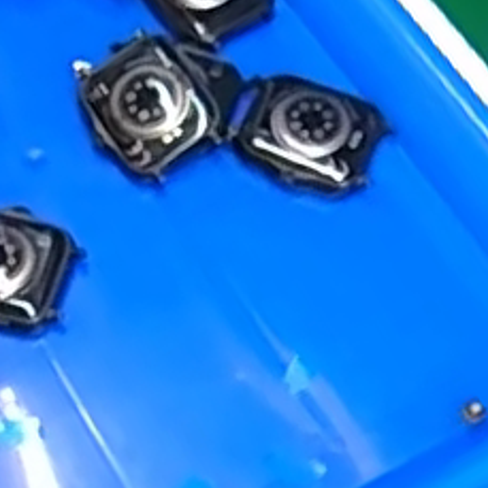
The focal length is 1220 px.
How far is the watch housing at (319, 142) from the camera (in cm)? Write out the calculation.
Opposite edges: (243, 110), (371, 160)
Physical span: about 4.5 cm
Span in the image = sqrt((371 - 243)^2 + (160 - 110)^2) = 137 px
Depth = focal length * physical span / span in the image = 1220 * 4.5 / 137 = 40.1 cm
